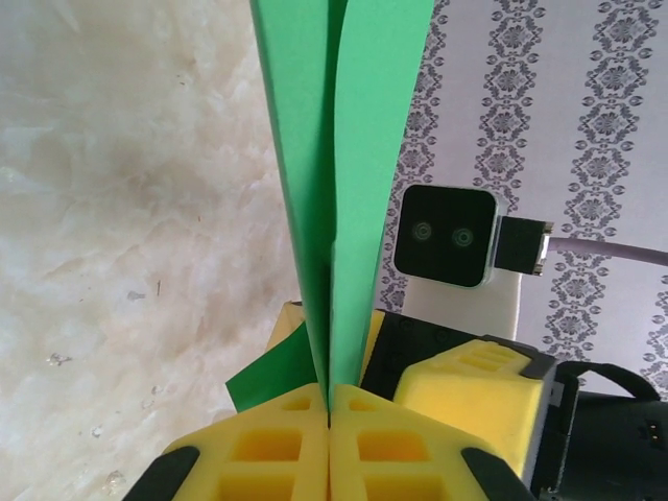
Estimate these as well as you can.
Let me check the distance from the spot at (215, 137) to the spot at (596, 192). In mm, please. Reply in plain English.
Measured point to point, the spot at (215, 137) and the spot at (596, 192) are 545 mm apart.
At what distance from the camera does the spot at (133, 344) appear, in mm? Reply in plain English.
Seen from the camera, the spot at (133, 344) lies at a depth of 250 mm.
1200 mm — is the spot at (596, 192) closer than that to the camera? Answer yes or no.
yes
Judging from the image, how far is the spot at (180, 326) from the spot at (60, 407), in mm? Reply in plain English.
From the spot at (180, 326) to the spot at (60, 407) it is 92 mm.
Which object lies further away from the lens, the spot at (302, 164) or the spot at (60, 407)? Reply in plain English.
Seen from the camera, of the spot at (302, 164) and the spot at (60, 407) the further one is the spot at (60, 407).
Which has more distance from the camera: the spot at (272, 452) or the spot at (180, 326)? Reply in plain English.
As for the spot at (180, 326) and the spot at (272, 452), the farther away is the spot at (180, 326).
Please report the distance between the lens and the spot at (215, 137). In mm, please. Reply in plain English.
The photo places the spot at (215, 137) at a depth of 298 mm.
